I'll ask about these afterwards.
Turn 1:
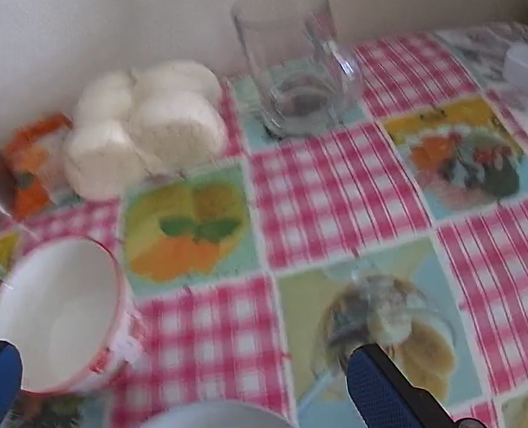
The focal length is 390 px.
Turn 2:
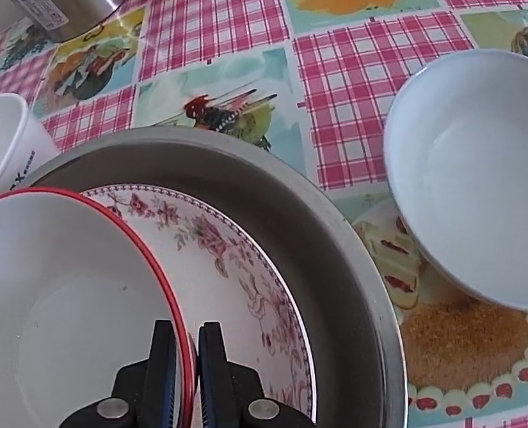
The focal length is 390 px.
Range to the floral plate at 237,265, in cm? Roughly 14.8 cm
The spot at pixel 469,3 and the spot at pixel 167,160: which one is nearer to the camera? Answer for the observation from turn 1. The spot at pixel 167,160
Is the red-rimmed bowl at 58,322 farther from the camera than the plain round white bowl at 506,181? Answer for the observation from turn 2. No
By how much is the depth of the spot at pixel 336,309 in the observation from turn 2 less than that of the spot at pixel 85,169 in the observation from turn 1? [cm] 19.1 cm
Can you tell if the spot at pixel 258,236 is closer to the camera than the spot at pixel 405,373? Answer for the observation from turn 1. No
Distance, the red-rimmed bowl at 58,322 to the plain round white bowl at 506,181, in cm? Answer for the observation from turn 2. Roughly 20.2 cm
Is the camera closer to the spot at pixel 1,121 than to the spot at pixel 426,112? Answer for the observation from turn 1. No
